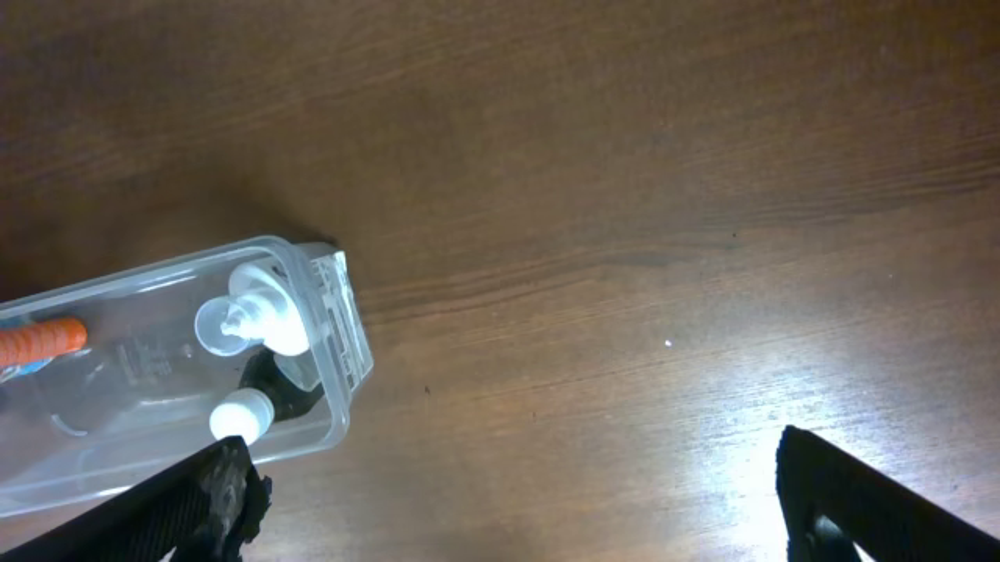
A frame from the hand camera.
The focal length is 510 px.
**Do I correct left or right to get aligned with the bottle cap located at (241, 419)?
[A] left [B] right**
[A] left

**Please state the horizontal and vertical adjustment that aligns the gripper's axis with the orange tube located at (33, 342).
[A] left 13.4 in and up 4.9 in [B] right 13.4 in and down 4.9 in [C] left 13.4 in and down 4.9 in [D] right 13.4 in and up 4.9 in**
[C] left 13.4 in and down 4.9 in

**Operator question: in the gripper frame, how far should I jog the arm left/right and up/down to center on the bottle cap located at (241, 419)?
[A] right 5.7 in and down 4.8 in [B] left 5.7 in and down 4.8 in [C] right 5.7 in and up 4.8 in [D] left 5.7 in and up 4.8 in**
[B] left 5.7 in and down 4.8 in

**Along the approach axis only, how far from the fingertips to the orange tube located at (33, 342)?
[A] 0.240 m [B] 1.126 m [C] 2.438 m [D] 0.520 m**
[A] 0.240 m

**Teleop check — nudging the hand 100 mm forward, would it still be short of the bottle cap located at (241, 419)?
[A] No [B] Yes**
[B] Yes

